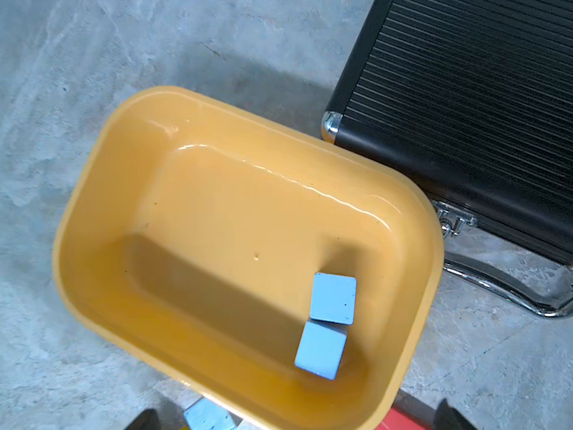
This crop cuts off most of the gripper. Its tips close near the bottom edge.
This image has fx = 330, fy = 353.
**How far should the hand move laterally to line up with the yellow bin at <218, 206>?
Options: right: 6.3 cm | left: 6.3 cm**
left: 6.3 cm

**Find which of the blue cube at <211, 421> and the blue block at <333, 288> is closer to the robot's fingertips.
Options: the blue cube | the blue block**
the blue block

**Forward gap along the gripper's pointing direction between gripper tips and the yellow bin at <218, 206>?
Options: 59.8 cm | 20.0 cm | 103.4 cm | 34.6 cm**
20.0 cm

